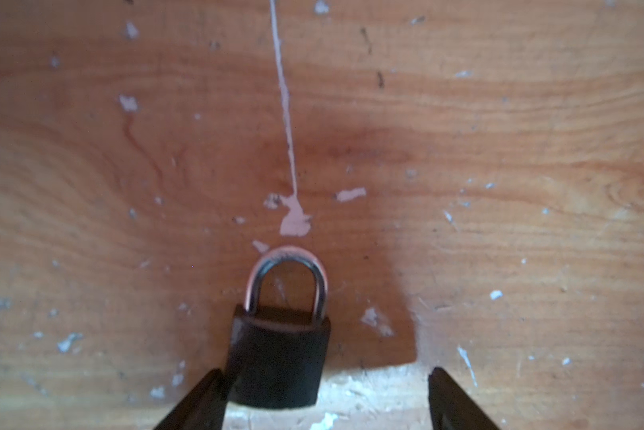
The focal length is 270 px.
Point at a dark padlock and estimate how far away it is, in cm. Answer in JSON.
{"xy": [280, 339], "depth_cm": 8.6}
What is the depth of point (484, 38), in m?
0.087
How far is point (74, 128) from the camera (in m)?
0.079
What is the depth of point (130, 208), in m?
0.084
